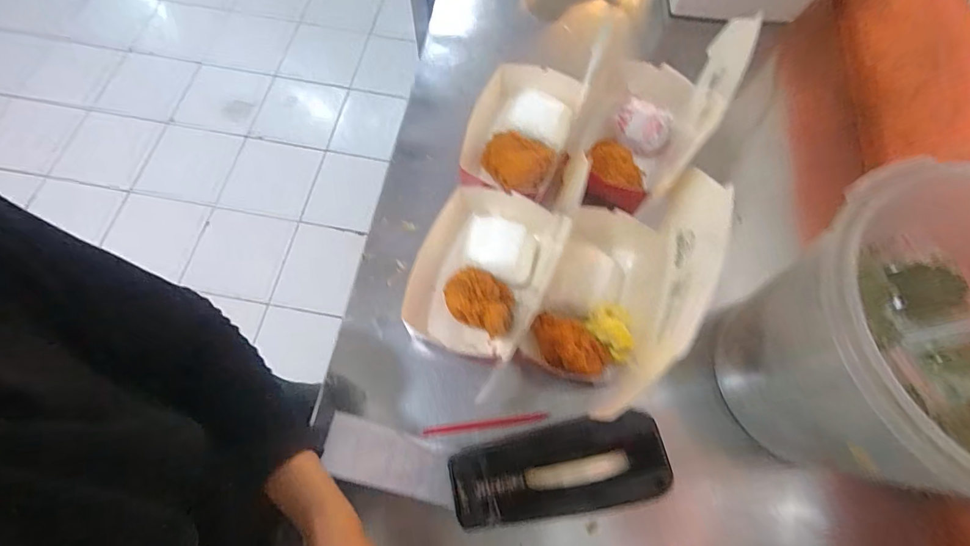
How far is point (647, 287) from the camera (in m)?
0.39
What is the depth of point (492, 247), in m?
0.47
